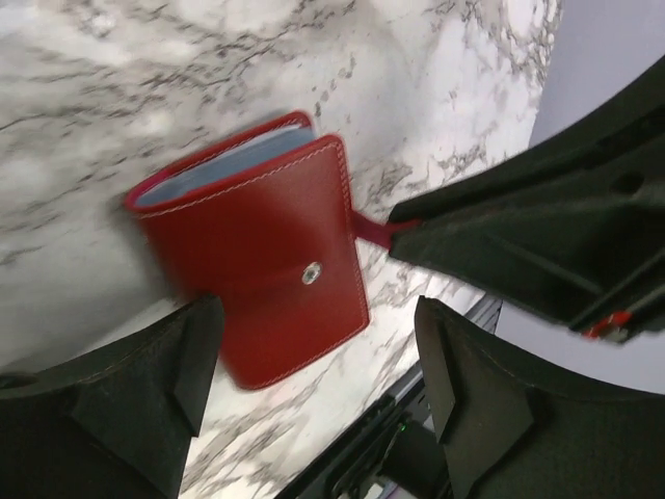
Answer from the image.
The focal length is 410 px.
the camera and pixel (61, 30) less than 60 millimeters apart?
Answer:
No
How much distance separates the camera from pixel (210, 201)?
Answer:
131 millimeters
Check if pixel (281, 295) is closer to camera than pixel (104, 114).
Answer:
No
Check whether the distance from the camera to pixel (160, 252) is below 300 millimeters.
Answer:
Yes
